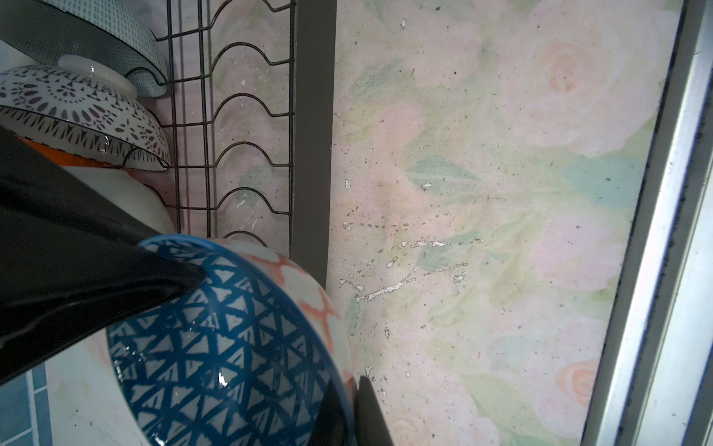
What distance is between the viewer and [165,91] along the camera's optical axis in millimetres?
245

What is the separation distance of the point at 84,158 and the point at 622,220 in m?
0.424

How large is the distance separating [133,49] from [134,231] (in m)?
0.192

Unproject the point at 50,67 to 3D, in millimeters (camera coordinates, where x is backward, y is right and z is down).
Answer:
(-199, -236, -129)

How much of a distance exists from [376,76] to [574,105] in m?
0.127

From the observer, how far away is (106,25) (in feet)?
0.601

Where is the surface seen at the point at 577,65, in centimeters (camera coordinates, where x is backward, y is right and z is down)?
(-14.9, 13.6, -9.7)

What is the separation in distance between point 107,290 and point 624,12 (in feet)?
0.884

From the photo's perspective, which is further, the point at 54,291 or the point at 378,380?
the point at 378,380

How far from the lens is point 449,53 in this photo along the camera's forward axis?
17.0 cm

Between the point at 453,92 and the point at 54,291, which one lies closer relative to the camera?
the point at 54,291

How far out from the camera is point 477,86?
166 mm

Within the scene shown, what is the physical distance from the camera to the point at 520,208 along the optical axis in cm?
16.6

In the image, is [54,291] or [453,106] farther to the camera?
[453,106]

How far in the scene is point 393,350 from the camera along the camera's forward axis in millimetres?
206

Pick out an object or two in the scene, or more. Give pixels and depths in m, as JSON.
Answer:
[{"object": "dish rack", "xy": [312, 135], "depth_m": 0.207}]

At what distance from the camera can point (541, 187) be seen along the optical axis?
161 mm

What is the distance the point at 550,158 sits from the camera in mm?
158
